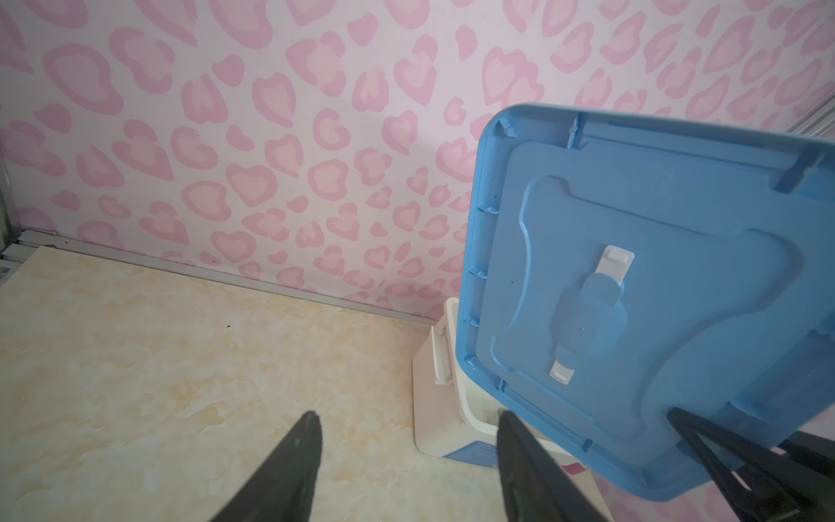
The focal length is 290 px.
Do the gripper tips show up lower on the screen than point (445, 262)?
Yes.

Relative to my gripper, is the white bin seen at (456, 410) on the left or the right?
Right.

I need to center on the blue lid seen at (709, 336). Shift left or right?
Right.

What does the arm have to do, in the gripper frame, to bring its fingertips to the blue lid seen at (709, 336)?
Right: 211 millimetres, then down: 46 millimetres, then forward: 94 millimetres.

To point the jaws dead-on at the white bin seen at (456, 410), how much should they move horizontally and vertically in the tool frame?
Right: 80 millimetres, then down: 297 millimetres.

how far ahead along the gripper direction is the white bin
About 235 millimetres.

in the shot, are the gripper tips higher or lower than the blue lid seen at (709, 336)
Lower.

